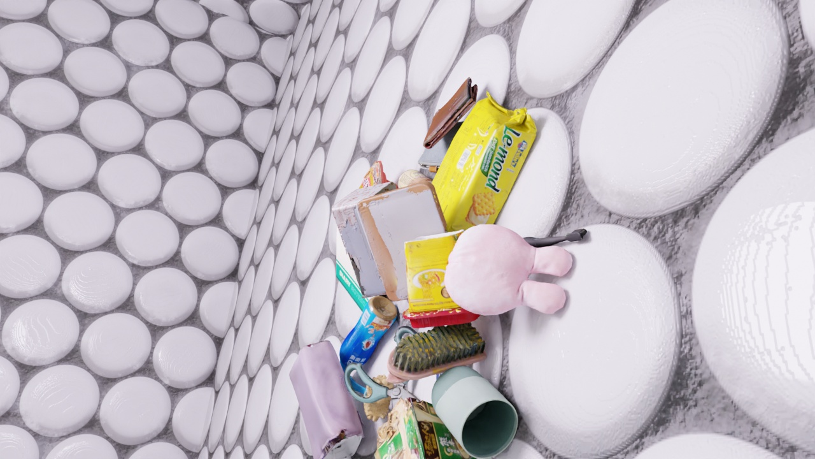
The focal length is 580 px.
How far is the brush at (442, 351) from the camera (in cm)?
83.1
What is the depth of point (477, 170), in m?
0.92
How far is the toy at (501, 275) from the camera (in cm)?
75.9
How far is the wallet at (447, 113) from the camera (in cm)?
104.8
